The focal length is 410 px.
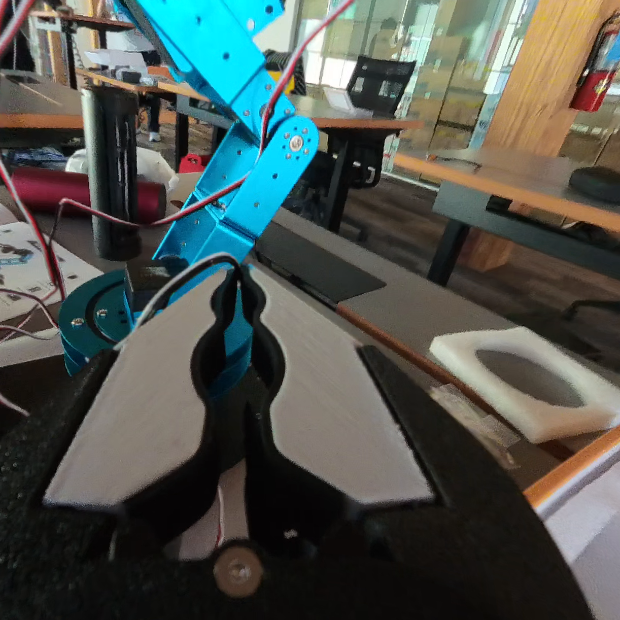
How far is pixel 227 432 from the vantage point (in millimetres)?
262

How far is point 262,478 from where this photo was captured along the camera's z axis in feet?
0.813

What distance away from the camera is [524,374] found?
0.420m

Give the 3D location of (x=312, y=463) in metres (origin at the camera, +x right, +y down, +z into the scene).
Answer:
(-0.001, 0.026, 0.070)

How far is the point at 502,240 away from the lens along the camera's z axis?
2551mm

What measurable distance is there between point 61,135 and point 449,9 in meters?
4.103

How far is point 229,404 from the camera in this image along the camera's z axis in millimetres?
283

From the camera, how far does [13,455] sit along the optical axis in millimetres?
62

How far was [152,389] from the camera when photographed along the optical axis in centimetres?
7.9

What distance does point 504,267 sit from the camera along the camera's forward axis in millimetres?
2704

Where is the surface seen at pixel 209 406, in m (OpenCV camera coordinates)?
(-0.022, 0.020, 0.082)

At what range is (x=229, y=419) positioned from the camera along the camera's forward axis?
0.271m

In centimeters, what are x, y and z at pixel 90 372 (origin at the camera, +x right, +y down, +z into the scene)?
(-4.8, 1.4, 8.1)
